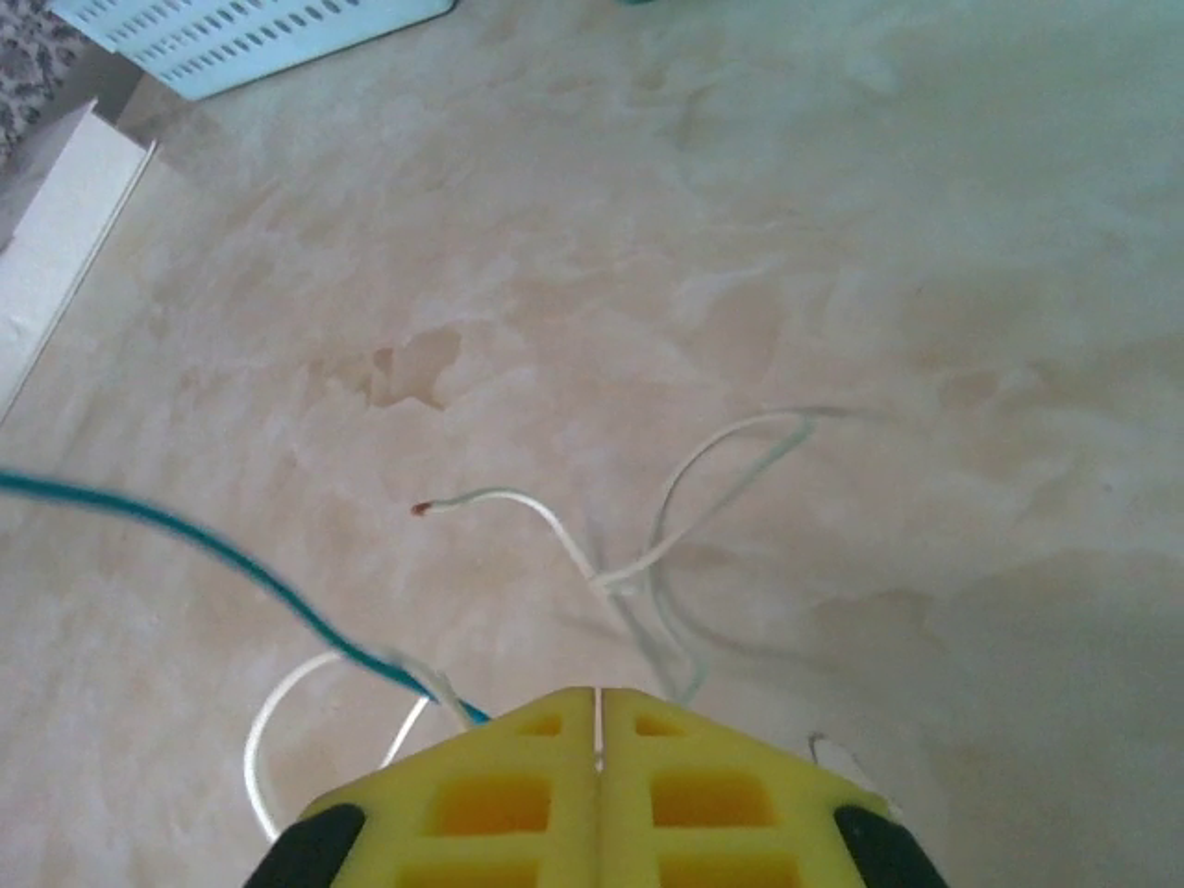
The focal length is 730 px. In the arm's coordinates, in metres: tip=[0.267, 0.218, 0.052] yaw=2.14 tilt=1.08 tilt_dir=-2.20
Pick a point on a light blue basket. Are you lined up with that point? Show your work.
Light blue basket: pixel (208, 47)
Spot straight below the gripper: (732, 757)
Offset right in the image ≈ -0.246 m
Offset up in the image ≈ 0.369 m
Image right, in the arm's axes = (cos(yaw), sin(yaw)) = (cos(2.14), sin(2.14)) = (-0.539, 0.842)
Image up, in the arm's axes = (-sin(yaw), cos(yaw)) = (-0.842, -0.539)
Move = offset right · image right + offset up · image up = -0.246 · (-0.539, 0.842) + 0.369 · (-0.842, -0.539) = (-0.178, -0.406) m
New position = tip + move = (0.267, 0.218) + (-0.178, -0.406) = (0.089, -0.188) m
Length of the move = √((-0.178)² + (-0.406)²) = 0.443 m
Lined up (within 0.02 m)? 0.443 ≥ 0.02, so no
